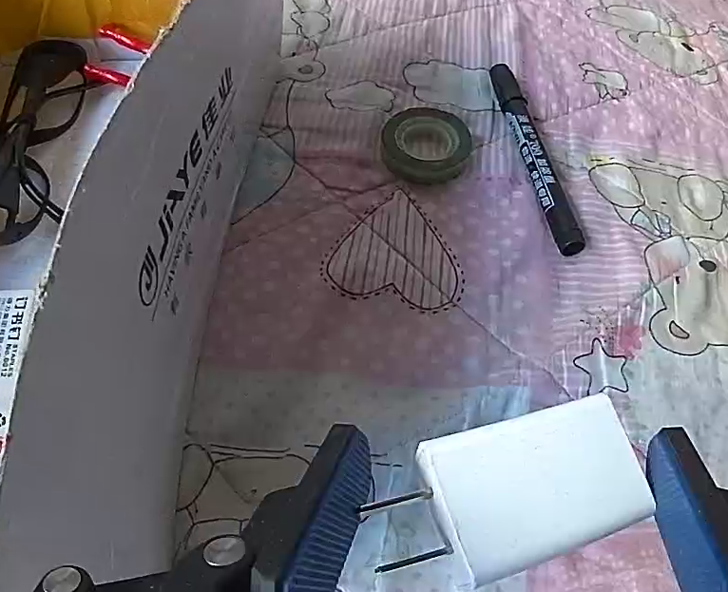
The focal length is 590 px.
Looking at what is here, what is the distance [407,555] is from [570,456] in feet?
0.379

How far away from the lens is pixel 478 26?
1.204 ft

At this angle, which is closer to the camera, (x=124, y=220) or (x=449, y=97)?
(x=124, y=220)

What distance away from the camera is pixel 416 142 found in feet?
0.994

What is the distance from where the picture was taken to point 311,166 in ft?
0.961

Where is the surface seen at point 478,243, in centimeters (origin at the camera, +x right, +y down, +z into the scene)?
(5.4, -2.5, 27.2)

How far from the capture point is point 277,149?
11.82 inches

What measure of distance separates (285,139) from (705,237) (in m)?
0.237

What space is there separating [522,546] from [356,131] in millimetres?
248

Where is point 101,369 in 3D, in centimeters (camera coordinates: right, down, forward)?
(-7.0, 1.9, 14.1)

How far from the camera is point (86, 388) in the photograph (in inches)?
5.16

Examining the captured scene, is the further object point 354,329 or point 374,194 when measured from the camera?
point 374,194

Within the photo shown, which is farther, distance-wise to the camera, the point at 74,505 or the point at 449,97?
the point at 449,97

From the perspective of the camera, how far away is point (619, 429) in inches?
4.30

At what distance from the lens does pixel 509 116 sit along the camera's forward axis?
0.309m

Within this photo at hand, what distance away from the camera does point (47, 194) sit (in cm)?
27.5

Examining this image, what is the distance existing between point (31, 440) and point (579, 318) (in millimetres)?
223
